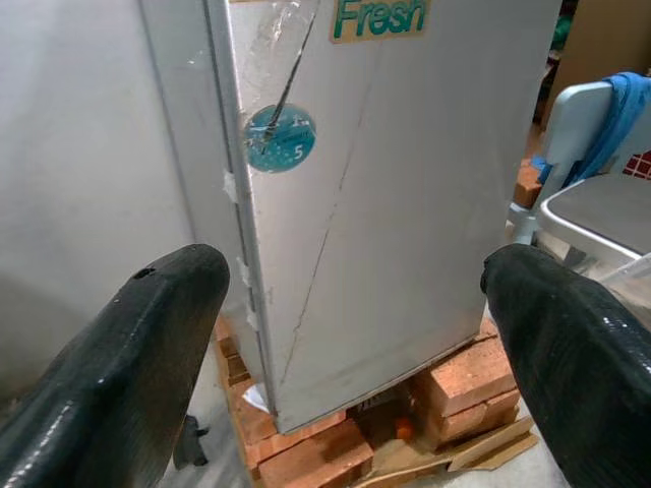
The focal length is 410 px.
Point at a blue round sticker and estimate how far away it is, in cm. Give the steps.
Pixel: (279, 146)
Edges: (245, 143), (316, 133)
Size in the image = sqrt((316 - 245)^2 + (143 - 133)^2) = 72 px
Physical size ≈ 7.4 cm
Depth = focal length * physical size / size in the image = 410 * 7.4 / 72 = 42.1 cm
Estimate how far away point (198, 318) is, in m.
0.086
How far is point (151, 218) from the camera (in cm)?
90.6
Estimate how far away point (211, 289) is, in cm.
9.4
